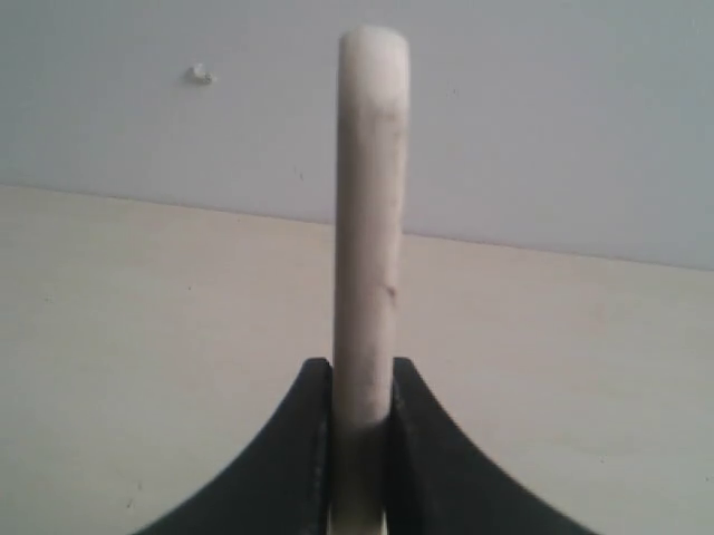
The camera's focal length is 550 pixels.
Between the spot at pixel (229,164) and the spot at pixel (302,475), the more distant from the lens is the spot at pixel (229,164).
Between the spot at pixel (305,210) and the spot at pixel (74,382), the more distant from the lens is the spot at pixel (305,210).
Between the spot at pixel (636,373) and the spot at pixel (472,181), the more distant from the lens is the spot at pixel (472,181).
The actual distance between the spot at pixel (493,439) and the spot at pixel (636,373) is close to 0.113 m.
The spot at pixel (493,439) sits 0.303 m from the camera.
Straight-line distance, the spot at pixel (229,164) to the spot at pixel (305,210): 0.080 m.
